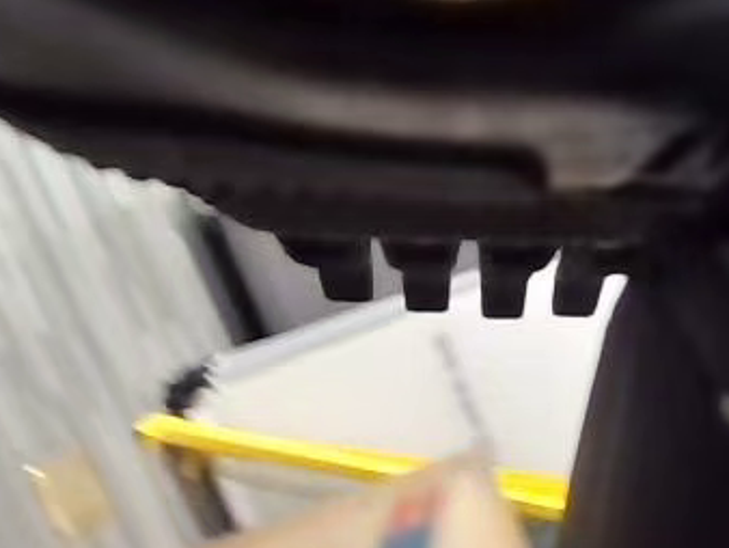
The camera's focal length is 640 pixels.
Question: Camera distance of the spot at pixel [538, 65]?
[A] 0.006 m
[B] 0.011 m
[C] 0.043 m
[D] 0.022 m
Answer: C

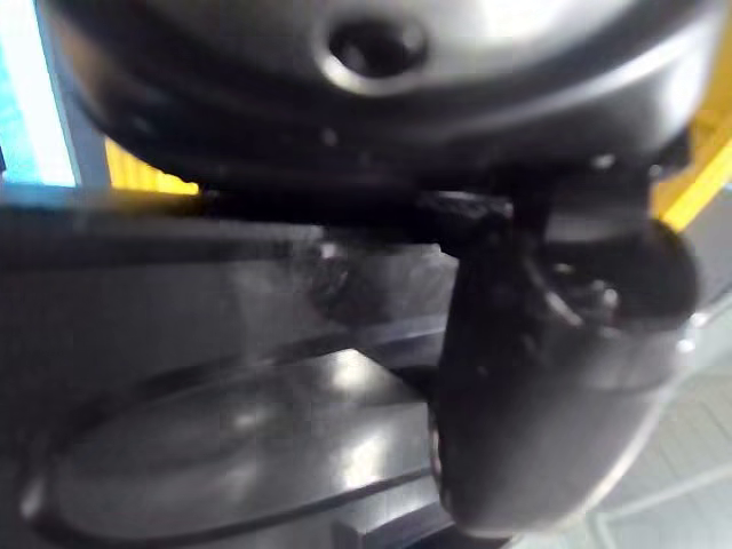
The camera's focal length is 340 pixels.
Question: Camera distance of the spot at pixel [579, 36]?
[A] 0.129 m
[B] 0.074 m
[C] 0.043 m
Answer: C

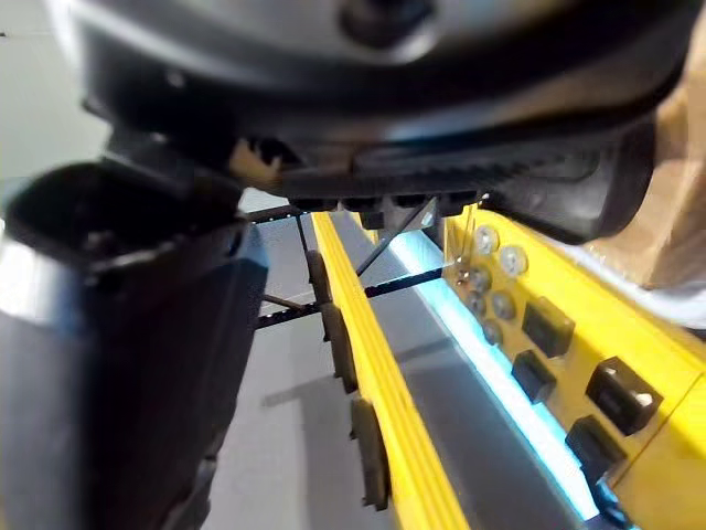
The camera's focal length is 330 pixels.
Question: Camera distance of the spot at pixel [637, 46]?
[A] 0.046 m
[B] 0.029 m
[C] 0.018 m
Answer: A

